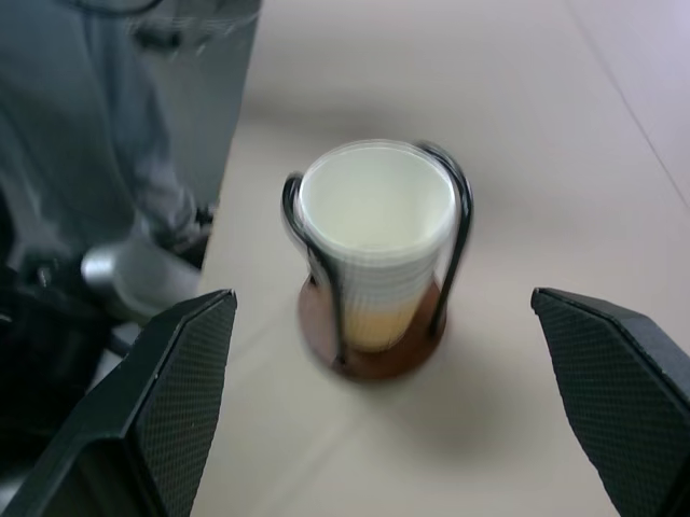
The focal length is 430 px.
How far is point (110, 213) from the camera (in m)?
0.895
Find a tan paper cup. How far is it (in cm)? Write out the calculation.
Position in the image: (377, 199)
Endpoints: (355, 142), (416, 308)
Apparent size = √((416 − 355)² + (308 − 142)²) = 177 px
Real size ≈ 10.1 cm
Depth = focal length × real size ÷ apparent size = 430 × 10.1 ÷ 177 = 24.5 cm
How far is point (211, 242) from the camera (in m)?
0.355
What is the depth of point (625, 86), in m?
0.454
